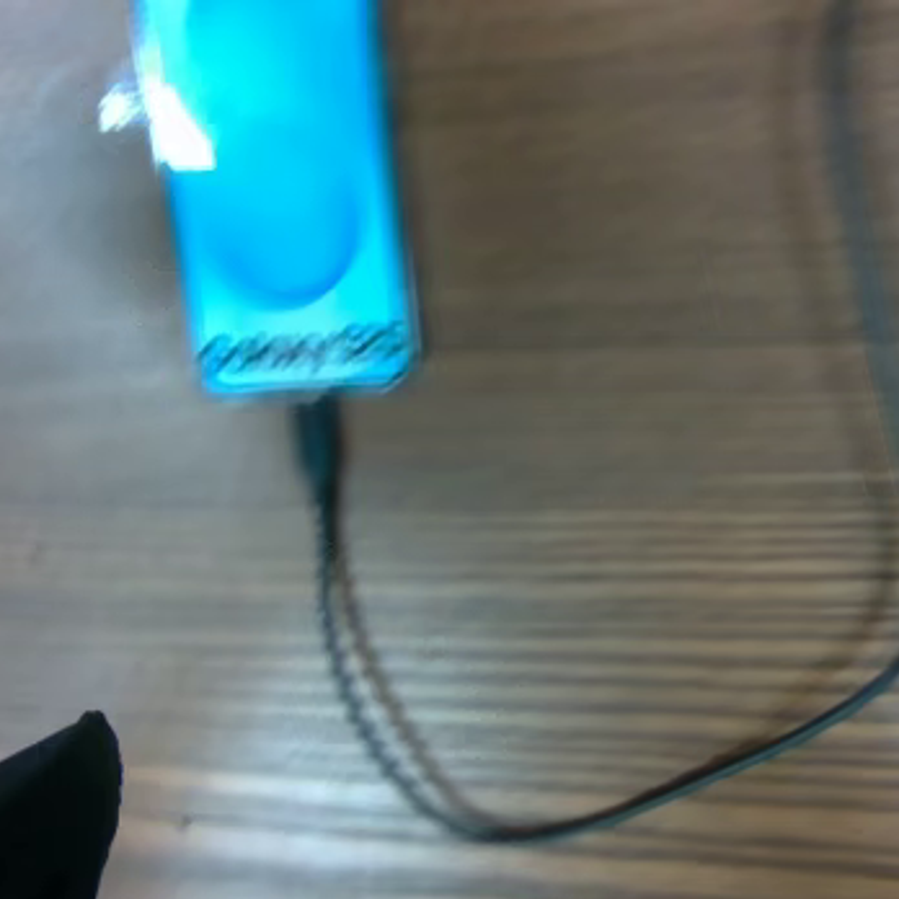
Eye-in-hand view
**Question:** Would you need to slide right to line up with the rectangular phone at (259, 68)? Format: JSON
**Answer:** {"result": false}

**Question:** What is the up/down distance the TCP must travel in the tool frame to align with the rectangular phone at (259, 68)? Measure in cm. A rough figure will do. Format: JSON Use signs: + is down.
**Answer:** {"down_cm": -7}

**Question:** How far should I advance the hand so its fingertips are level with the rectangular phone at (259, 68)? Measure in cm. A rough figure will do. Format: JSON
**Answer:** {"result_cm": 18}

